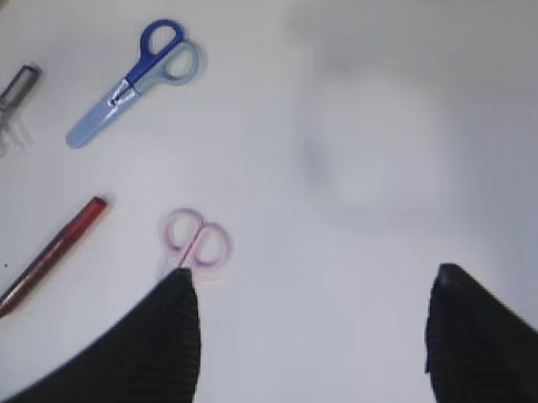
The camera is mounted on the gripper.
**Question:** Must the end effector translate rightward to align with the pink scissors at x=185, y=254? (Y/N)
**Answer:** N

**Question:** how much further forward from the jaw tips to the pink scissors at x=185, y=254
**Answer:** 24 cm

